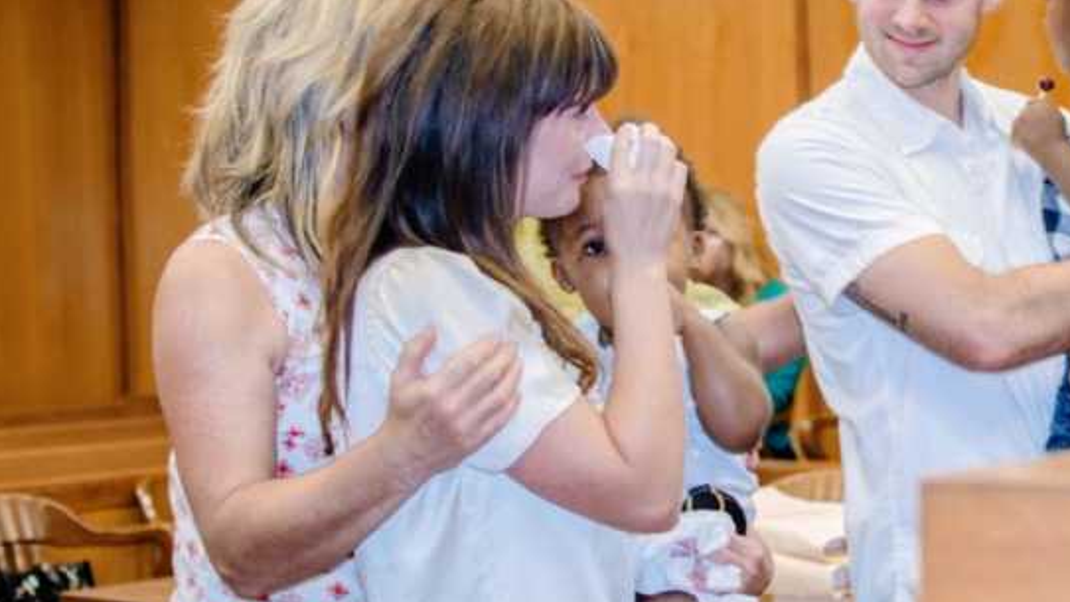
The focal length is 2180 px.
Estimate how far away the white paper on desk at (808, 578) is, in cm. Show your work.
Edges: (771, 574), (848, 580)
Real size ≈ 11.3 cm
Size in pixels = sqrt((848 - 771)^2 + (580 - 574)^2) = 77 px
Depth = focal length * real size / size in pixels = 2180 * 11.3 / 77 = 319.9 cm
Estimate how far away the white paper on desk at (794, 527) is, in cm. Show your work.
Edges: (753, 522), (844, 522)
Real size ≈ 14.0 cm
Size in pixels = 844 - 753 = 91 px
Depth = focal length * real size / size in pixels = 2180 * 14.0 / 91 = 335.4 cm
